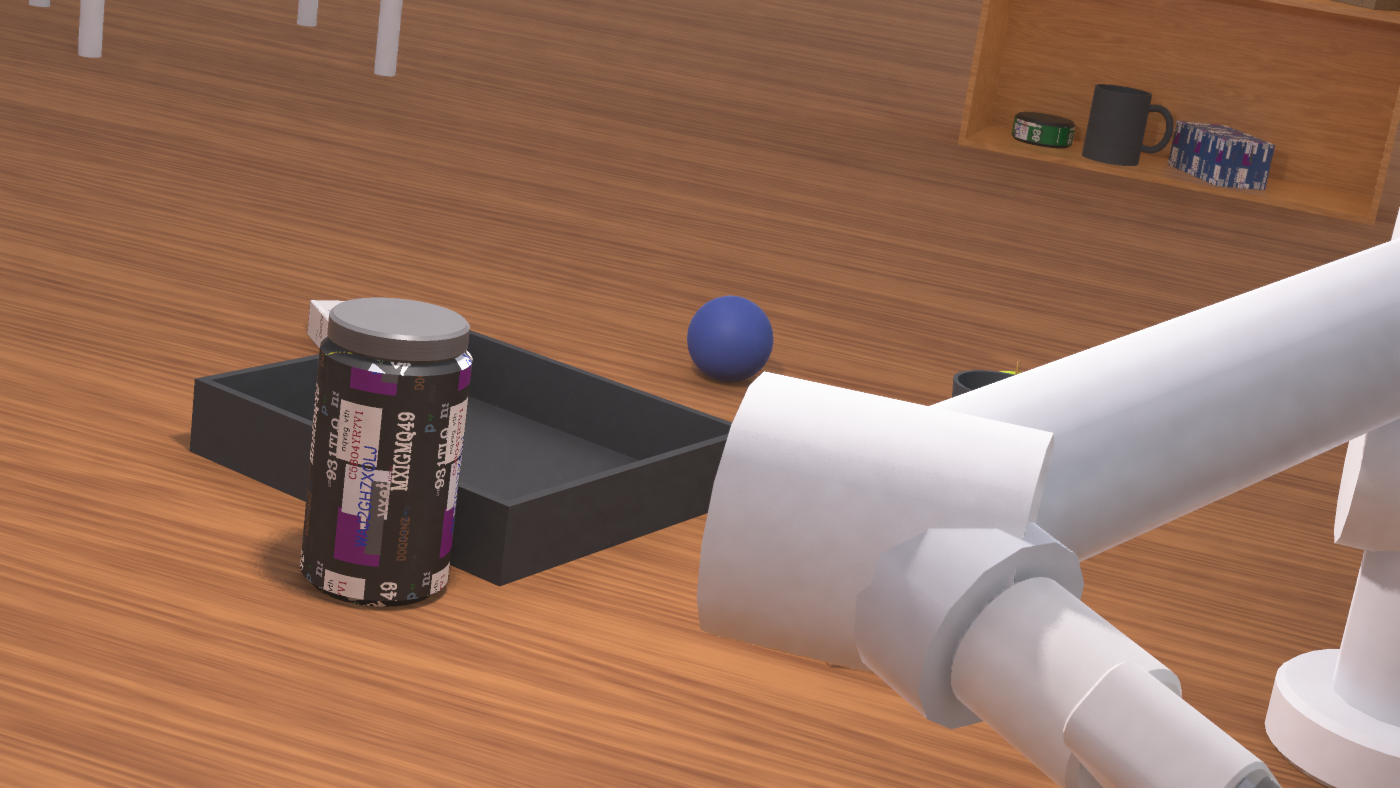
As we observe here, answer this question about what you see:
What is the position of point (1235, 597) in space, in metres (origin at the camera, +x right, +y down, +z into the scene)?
(0.338, 0.128, 1.320)

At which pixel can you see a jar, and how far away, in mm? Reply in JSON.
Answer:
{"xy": [386, 451], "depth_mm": 1091}

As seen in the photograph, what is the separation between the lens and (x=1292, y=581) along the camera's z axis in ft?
4.473

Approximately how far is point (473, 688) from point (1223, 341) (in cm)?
40.5

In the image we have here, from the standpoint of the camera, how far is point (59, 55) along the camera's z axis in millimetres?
2560

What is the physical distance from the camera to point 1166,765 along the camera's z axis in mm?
657

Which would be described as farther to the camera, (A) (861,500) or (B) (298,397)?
(B) (298,397)

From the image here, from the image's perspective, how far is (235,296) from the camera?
1656 mm

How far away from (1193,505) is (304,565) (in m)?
0.491

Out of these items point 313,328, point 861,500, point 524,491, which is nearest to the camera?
point 861,500

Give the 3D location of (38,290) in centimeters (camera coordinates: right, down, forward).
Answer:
(-50.5, -7.9, 159.7)

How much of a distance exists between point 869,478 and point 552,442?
0.673m

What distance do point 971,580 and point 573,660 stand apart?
0.402m

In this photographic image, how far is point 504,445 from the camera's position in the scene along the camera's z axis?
4.574 ft

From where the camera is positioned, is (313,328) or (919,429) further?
(313,328)

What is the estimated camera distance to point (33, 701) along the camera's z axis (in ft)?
3.174

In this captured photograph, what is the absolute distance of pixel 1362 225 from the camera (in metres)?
2.695

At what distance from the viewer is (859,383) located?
5.469ft
